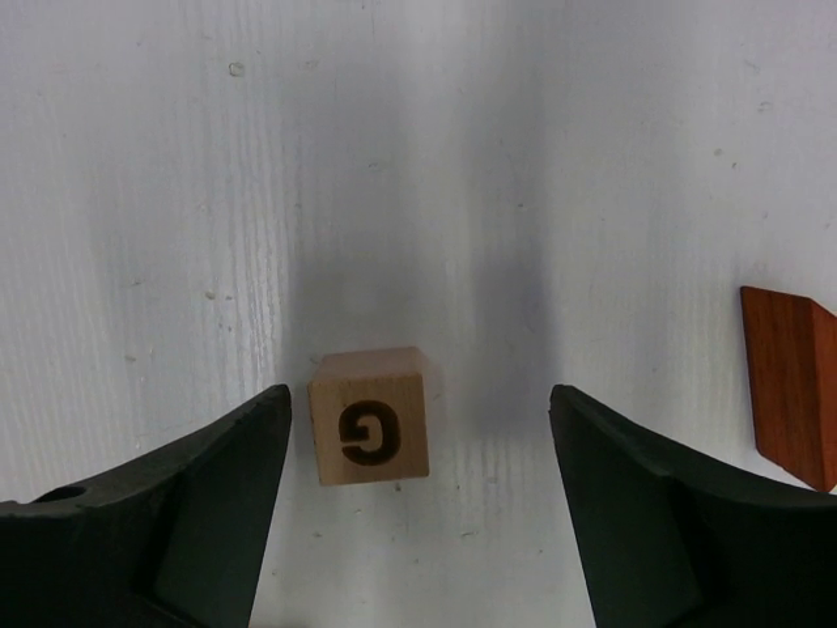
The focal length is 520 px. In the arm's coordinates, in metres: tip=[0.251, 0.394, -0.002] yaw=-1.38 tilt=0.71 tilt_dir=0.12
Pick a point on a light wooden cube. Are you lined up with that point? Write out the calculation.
Light wooden cube: at (364, 393)
Going straight down, the gripper lands at: (424, 383)
Error right in the image ≈ -0.017 m
Error up in the image ≈ 0.003 m
Image right, in the arm's axes = (cos(yaw), sin(yaw)) = (cos(-1.38), sin(-1.38)) = (0.190, -0.982)
Image up, in the arm's axes = (-sin(yaw), cos(yaw)) = (0.982, 0.190)
Move = error right × image right + error up × image up = -0.017 × (0.190, -0.982) + 0.003 × (0.982, 0.190) = (0.000, 0.017) m
Goal = tip + move = (0.251, 0.394) + (0.000, 0.017) = (0.251, 0.411) m
Length of the move = √(0.000² + 0.017²) = 0.017 m
Lined up (within 0.02 m)? 0.017 < 0.02, so yes
